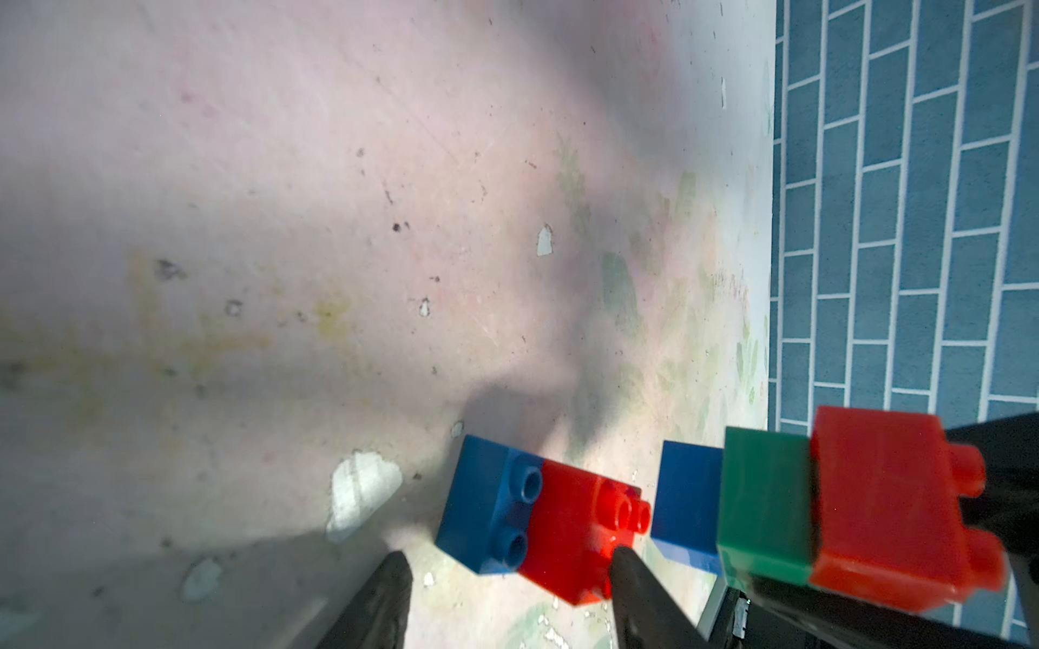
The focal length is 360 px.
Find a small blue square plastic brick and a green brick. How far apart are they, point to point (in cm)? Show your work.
Small blue square plastic brick: pixel (495, 485), depth: about 9.0 cm
Green brick: pixel (766, 463), depth: about 9.4 cm
Gap in the image plane: about 7.0 cm
Depth gap = 9.4 - 9.0 = 0.4 cm
Total distance = sqrt(gap in the image plane^2 + depth gap^2) = sqrt(7.0^2 + 0.4^2) = 7.0 cm
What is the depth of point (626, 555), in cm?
8.7
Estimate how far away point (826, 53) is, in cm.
47.8
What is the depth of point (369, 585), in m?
0.080
